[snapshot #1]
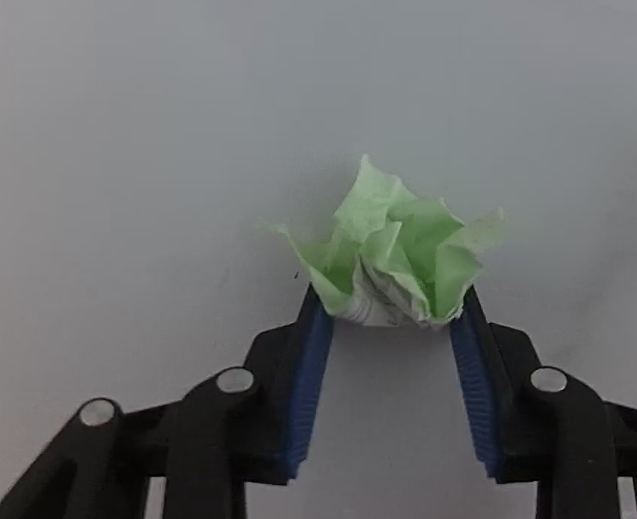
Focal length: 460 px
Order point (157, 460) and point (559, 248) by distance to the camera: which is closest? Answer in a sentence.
Pretty sure it's point (157, 460).
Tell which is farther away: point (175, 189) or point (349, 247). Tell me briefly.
Point (175, 189), by depth.
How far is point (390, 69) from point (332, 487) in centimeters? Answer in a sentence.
It comes to 13 cm.
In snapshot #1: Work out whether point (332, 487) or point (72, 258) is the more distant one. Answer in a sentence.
Point (72, 258) is deeper.
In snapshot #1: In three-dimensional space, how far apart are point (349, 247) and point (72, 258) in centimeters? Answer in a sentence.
I'd say 10 cm.
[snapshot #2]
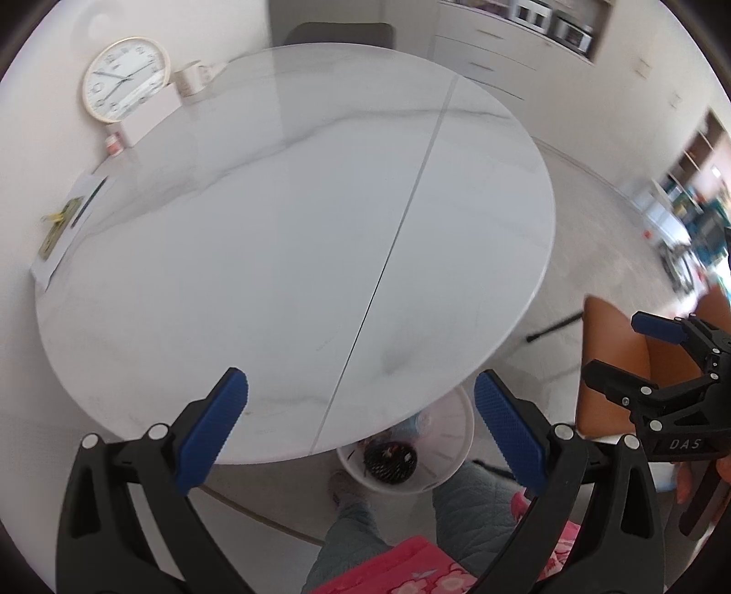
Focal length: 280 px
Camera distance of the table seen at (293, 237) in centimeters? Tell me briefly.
Estimated at 33 cm.
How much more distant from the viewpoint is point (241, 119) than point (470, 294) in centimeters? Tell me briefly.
by 15 cm
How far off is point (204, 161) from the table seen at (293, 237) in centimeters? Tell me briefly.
Looks like 26 cm.
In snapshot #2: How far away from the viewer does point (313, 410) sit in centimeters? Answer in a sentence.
I'd say 25 cm.
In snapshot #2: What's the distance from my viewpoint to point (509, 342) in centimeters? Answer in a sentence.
The camera is 105 cm from point (509, 342).
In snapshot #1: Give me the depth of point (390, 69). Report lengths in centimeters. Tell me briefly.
Close to 14 cm.
